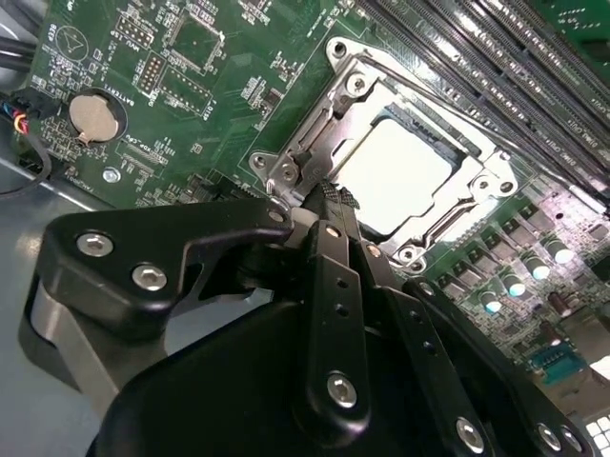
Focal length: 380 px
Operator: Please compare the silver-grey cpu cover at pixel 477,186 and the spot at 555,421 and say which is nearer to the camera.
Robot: the spot at 555,421
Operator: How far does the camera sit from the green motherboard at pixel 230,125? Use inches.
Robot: approx. 6.2 in
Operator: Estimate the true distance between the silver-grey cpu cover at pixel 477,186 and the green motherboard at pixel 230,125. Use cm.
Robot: approx. 10.8 cm
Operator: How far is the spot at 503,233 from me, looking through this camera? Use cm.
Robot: approx. 17.8 cm
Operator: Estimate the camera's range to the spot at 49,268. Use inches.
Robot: approx. 2.6 in
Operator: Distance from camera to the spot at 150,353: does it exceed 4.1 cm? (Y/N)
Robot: Y
